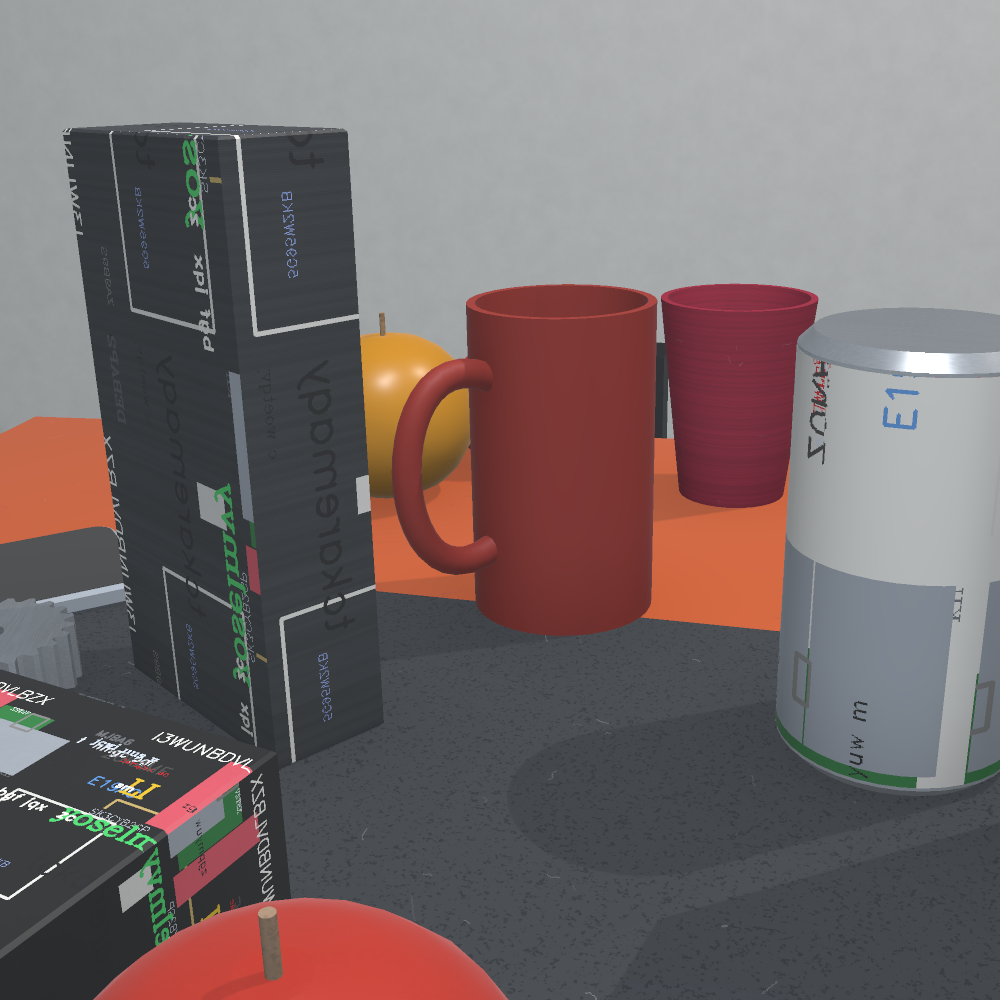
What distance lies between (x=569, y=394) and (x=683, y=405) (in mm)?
156

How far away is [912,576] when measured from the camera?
1.021 ft

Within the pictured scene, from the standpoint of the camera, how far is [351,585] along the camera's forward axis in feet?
1.171

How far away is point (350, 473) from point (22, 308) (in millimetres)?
3953

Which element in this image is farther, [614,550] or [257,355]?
[614,550]

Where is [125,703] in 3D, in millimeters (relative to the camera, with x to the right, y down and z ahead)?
(-119, 65, 395)

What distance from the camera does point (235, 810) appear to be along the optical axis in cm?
24.7

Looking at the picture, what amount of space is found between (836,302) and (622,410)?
3.260 metres

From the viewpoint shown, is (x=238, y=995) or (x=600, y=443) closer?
(x=238, y=995)

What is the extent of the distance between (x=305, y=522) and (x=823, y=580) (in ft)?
0.460

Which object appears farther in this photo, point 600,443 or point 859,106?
point 859,106

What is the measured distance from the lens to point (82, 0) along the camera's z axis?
11.810 ft

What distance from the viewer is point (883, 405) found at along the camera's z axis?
30.1 centimetres

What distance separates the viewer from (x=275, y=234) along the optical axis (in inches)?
12.34

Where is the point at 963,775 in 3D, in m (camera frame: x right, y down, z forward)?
(0.123, 0.073, 0.330)

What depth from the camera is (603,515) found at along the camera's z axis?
422mm

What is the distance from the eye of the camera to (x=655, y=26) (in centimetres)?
334.4

